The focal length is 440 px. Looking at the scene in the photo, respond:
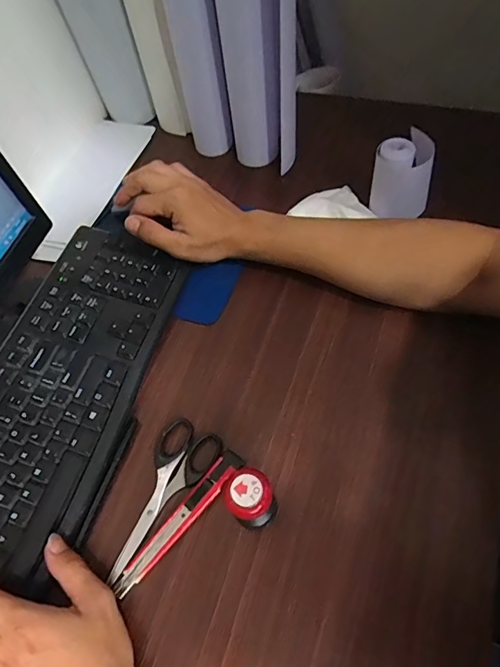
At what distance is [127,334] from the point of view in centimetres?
46.0

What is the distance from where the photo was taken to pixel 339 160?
56.5 cm

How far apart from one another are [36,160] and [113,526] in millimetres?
540

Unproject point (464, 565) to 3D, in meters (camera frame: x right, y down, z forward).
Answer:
(0.216, 0.234, 0.446)

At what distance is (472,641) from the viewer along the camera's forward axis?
0.424m

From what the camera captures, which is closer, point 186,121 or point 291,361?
point 291,361

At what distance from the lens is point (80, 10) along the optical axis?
1.757ft

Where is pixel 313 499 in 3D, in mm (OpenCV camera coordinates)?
(56, 147, 391)

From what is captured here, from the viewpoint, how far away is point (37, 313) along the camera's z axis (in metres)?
0.469

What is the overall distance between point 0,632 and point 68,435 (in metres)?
0.156

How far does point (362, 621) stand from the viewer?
14.83 inches

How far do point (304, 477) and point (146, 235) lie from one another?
0.941ft

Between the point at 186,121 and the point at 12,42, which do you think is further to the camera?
the point at 186,121

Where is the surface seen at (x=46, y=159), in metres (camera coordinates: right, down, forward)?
(-0.300, -0.257, 0.658)

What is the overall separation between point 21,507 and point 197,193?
0.341 meters

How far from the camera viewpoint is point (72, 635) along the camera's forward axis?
0.305 meters

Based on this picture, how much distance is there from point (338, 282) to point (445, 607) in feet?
1.095

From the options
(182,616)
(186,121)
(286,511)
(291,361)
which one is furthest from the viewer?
(186,121)

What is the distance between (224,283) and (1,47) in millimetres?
388

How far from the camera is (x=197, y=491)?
384 millimetres

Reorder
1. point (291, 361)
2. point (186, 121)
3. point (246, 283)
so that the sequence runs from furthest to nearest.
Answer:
point (186, 121), point (246, 283), point (291, 361)

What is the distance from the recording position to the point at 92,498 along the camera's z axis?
0.391m

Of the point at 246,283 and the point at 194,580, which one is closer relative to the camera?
the point at 194,580
